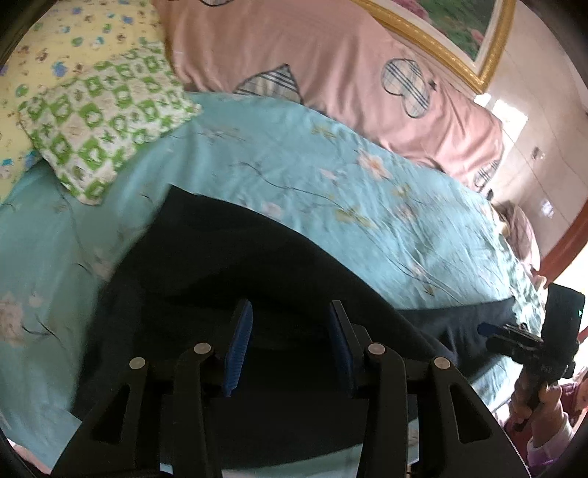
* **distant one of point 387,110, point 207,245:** point 387,110
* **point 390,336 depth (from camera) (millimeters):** 176
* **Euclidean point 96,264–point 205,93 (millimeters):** 467
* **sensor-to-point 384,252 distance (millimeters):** 344
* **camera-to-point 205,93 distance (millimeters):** 433
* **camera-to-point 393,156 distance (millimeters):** 581
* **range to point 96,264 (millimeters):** 182
